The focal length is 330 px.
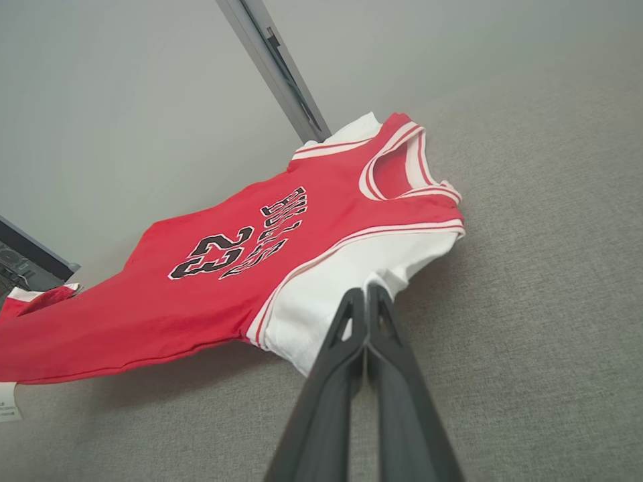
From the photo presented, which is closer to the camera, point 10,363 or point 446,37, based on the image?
point 10,363

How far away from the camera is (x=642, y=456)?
0.12 metres

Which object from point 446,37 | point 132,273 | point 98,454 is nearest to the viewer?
point 98,454

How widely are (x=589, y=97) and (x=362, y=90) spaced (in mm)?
500

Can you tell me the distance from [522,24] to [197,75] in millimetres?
646

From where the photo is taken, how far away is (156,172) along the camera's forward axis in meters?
0.92

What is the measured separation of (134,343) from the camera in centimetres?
24.9

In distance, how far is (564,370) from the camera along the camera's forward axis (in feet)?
0.51

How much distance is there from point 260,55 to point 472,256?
25.69 inches

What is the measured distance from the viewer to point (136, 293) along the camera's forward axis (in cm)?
31.6

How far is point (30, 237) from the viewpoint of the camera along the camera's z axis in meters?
1.12

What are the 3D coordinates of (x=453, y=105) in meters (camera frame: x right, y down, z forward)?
(0.164, -0.169, 0.408)

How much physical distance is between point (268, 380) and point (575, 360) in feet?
0.66

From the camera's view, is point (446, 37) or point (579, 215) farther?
point (446, 37)

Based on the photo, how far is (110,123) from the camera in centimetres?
83.6

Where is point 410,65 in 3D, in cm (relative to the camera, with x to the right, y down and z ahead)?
(17.9, -35.4, 67.6)

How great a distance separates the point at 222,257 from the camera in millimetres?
353

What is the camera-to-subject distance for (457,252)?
0.23 metres

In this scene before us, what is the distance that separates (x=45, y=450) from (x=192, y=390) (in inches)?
7.69

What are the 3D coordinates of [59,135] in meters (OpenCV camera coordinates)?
(-0.628, -0.252, 0.872)

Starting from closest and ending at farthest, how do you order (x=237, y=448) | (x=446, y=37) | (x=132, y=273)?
1. (x=237, y=448)
2. (x=132, y=273)
3. (x=446, y=37)

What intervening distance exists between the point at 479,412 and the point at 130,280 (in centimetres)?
33.5

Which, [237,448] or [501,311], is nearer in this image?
[501,311]
